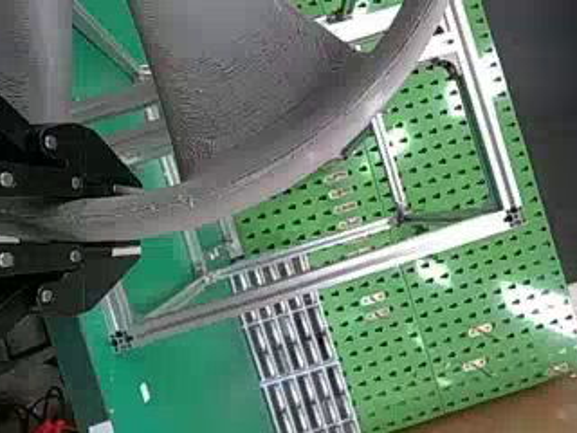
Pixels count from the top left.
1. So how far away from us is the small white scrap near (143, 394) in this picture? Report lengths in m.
0.420
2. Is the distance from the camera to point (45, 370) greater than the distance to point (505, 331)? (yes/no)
No
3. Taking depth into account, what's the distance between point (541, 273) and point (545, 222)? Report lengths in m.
0.163
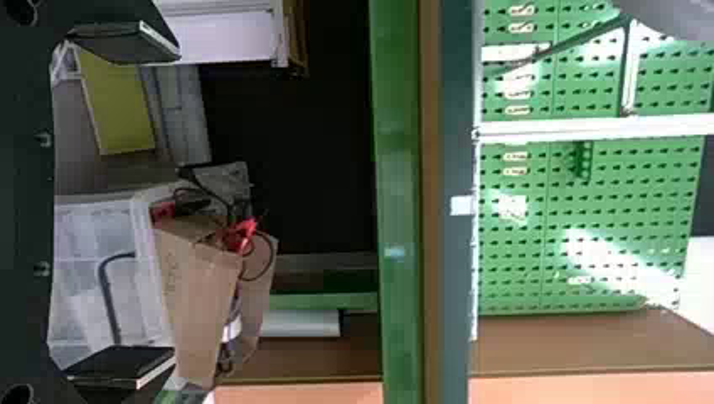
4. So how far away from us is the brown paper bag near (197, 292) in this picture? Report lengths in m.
0.724
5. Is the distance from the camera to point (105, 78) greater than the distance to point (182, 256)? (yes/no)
Yes
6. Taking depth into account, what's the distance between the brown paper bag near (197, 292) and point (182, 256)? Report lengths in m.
0.077
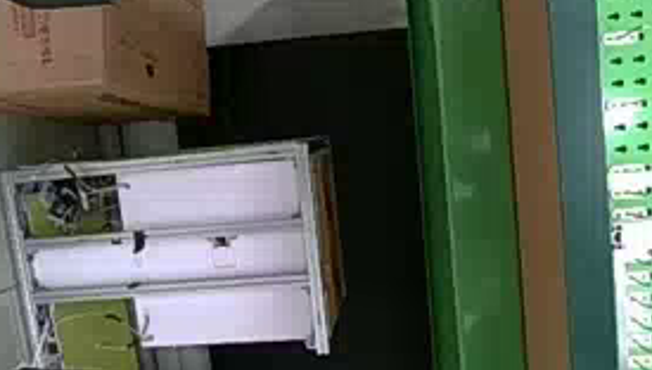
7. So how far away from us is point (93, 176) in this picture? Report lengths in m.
0.939
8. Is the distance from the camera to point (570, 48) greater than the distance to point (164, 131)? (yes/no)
No
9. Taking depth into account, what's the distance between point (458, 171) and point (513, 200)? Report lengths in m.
0.055
